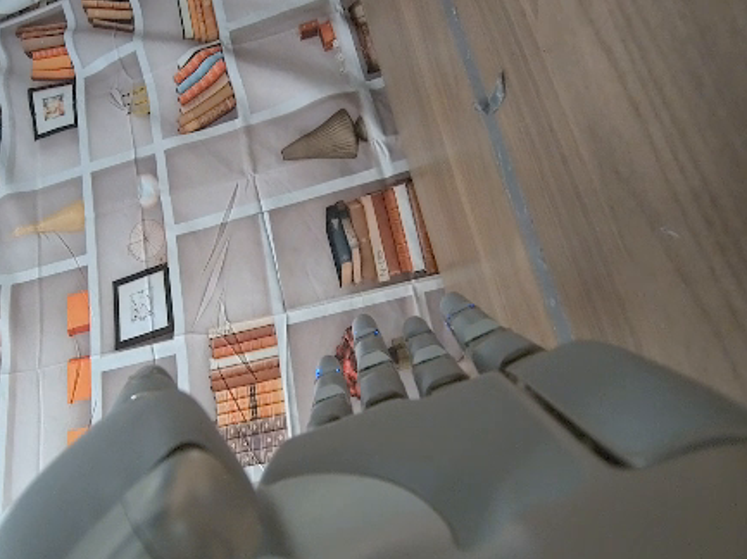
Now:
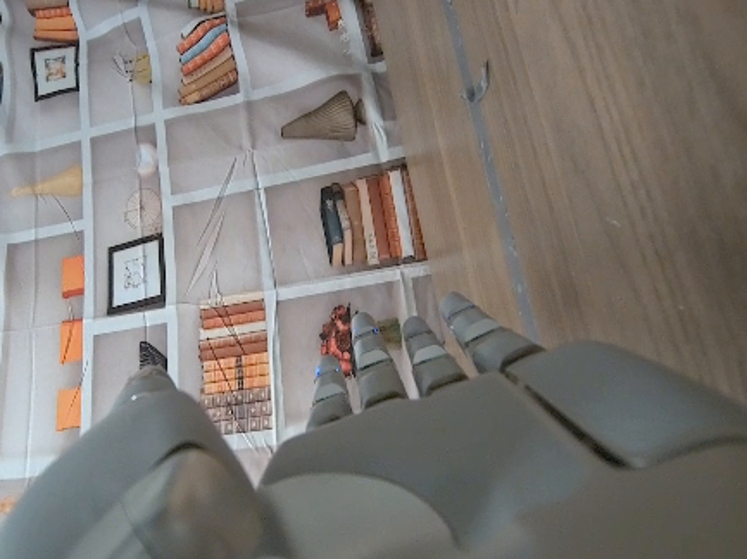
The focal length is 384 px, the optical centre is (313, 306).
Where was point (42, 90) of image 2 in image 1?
[41, 129]
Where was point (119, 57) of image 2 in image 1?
[117, 92]
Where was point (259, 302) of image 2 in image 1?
[269, 327]
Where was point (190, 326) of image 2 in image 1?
[200, 357]
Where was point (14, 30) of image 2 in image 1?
[12, 72]
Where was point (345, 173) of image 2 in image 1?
[350, 190]
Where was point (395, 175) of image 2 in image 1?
[401, 189]
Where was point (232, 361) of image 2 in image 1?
[244, 390]
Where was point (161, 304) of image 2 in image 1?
[169, 335]
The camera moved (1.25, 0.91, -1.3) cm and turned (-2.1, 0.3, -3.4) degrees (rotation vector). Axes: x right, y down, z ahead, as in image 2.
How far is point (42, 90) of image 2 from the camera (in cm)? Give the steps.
In image 1: (41, 129)
Lens distortion: small, but non-square pixels can throw off triangulation
Depth by eye ≈ 71.9 cm
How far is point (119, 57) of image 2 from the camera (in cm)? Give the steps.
In image 1: (117, 92)
Lens distortion: small, but non-square pixels can throw off triangulation
Depth by eye ≈ 70.3 cm
